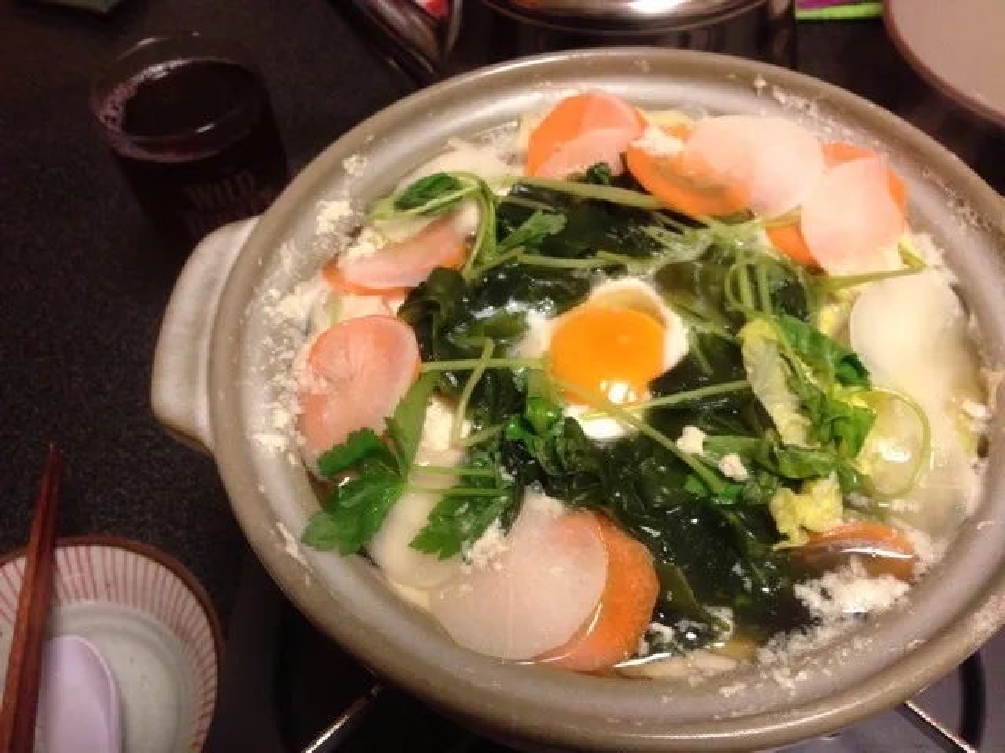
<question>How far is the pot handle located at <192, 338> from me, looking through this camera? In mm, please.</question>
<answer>466 mm</answer>
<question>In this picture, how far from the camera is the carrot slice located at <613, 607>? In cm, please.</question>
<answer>42 cm</answer>
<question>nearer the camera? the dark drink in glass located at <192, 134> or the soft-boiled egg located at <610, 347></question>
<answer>the soft-boiled egg</answer>
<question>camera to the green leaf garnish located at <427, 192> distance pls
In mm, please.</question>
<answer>485 mm</answer>
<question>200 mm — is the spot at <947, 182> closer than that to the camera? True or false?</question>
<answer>false</answer>
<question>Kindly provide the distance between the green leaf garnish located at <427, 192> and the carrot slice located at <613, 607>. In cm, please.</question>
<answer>16 cm</answer>
